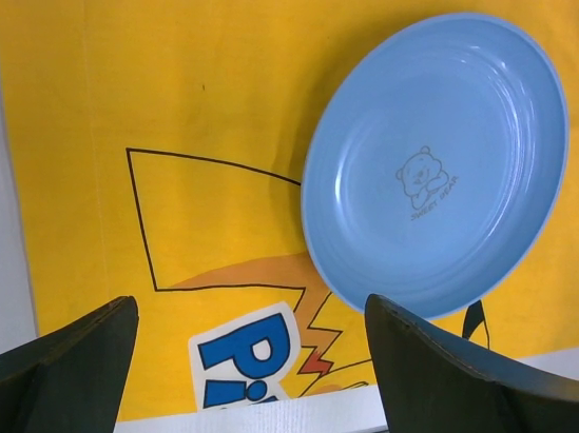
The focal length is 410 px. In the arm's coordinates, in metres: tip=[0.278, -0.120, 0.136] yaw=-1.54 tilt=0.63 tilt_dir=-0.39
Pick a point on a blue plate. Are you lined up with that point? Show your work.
Blue plate: pixel (437, 158)
Where the gripper would land if lowered straight down: (196, 229)
Offset right in the picture ≈ 0.169 m
Offset up in the picture ≈ 0.039 m
Picture right, in the arm's axes = (cos(yaw), sin(yaw)) = (cos(-1.54), sin(-1.54)) = (0.031, -1.000)
Picture up, in the arm's axes = (-sin(yaw), cos(yaw)) = (1.000, 0.031)
Move = offset right × picture right + offset up × picture up = 0.169 × (0.031, -1.000) + 0.039 × (1.000, 0.031) = (0.044, -0.168) m
Goal = tip + move = (0.278, -0.120) + (0.044, -0.168) = (0.322, -0.288) m
Length of the move = √(0.044² + (-0.168)²) = 0.174 m
Lined up (within 0.02 m)? 0.174 ≥ 0.02, so no
